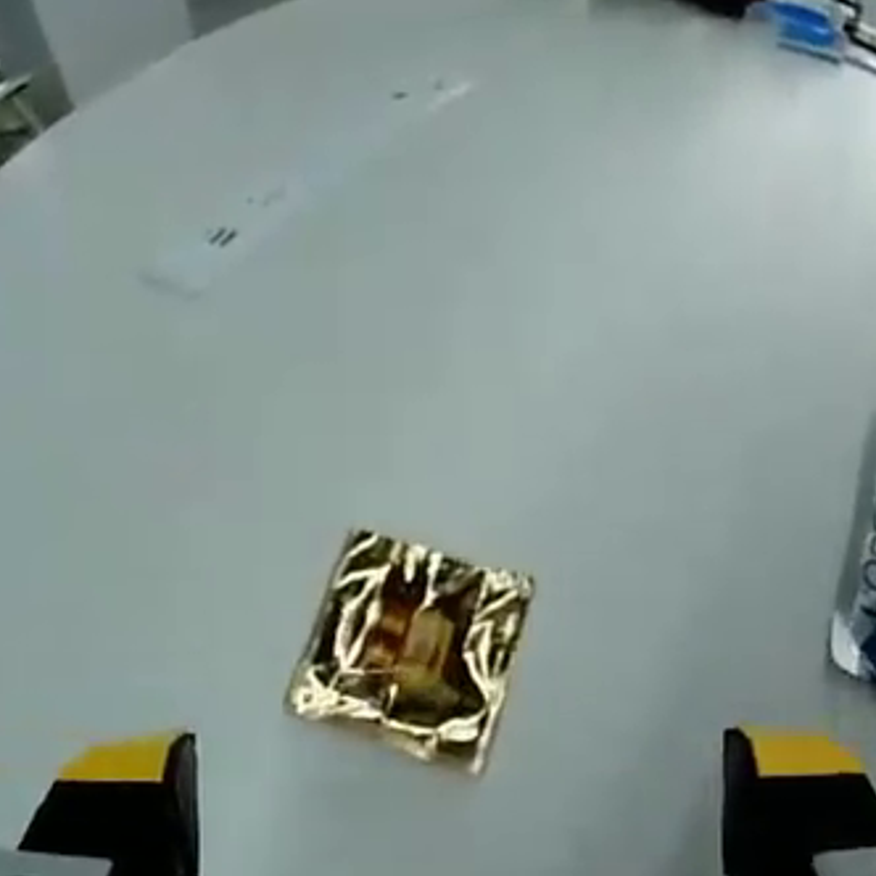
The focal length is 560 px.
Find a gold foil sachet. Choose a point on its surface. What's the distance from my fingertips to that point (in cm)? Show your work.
Where the fingertips would meet: pixel (433, 714), depth ≈ 12.4 cm
Gold foil sachet: pixel (418, 629), depth ≈ 16.7 cm
Forward = object depth - fingertip depth = 16.7 - 12.4 = 4.3 cm
Right of the fingertips ≈ -0.5 cm
Down from the fingertips ≈ -1.1 cm
Total distance = √(forward² + right² + down²) = √(4.3² + (-0.5)² + (-1.1)²) = 4.5 cm
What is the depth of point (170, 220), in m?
0.290
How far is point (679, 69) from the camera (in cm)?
37.5
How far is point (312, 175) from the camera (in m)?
0.294
